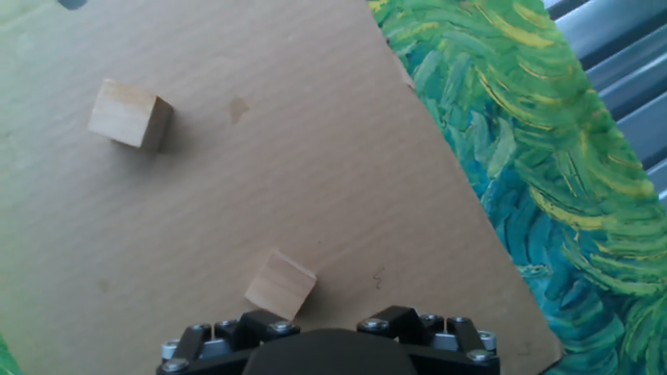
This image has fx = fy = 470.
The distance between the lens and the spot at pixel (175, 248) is 28.5 centimetres.
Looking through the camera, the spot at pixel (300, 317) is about 28.9 centimetres away.
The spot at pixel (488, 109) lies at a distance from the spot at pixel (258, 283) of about 18.2 centimetres.
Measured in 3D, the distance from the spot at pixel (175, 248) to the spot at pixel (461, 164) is 18.7 centimetres.
